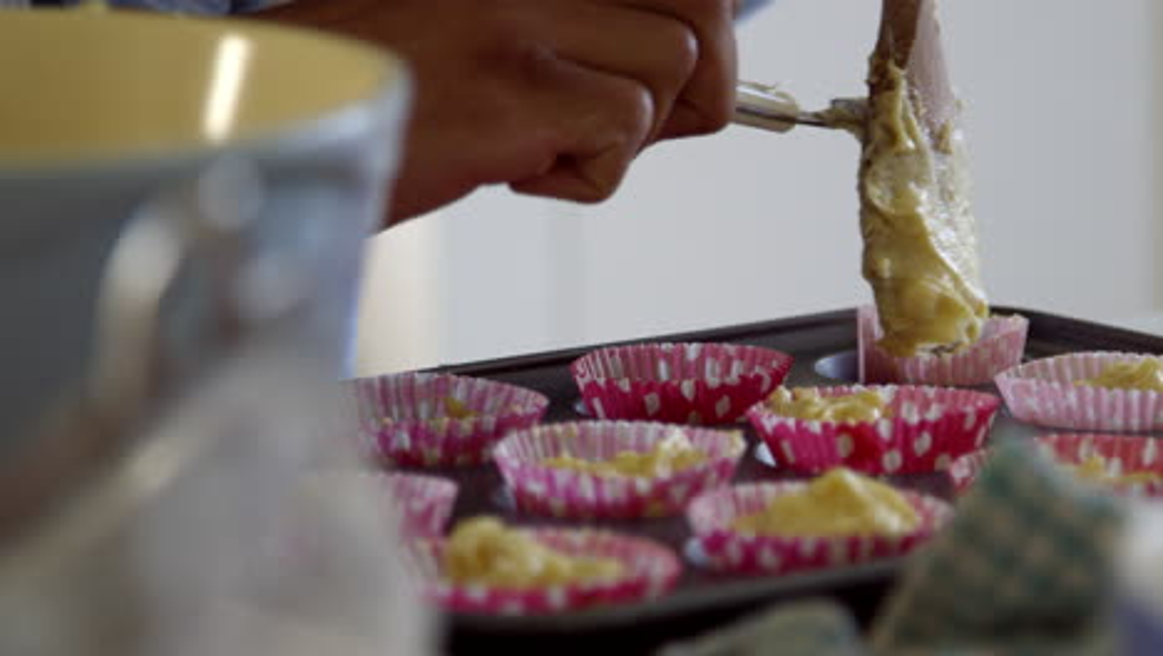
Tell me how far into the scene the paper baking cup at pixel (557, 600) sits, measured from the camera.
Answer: approximately 76.8 centimeters
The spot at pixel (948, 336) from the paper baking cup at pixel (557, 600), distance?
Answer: approximately 32.9 centimeters
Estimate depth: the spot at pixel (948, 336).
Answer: approximately 106.1 centimeters
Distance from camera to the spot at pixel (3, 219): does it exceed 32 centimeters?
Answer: yes
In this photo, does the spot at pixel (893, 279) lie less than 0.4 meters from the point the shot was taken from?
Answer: no
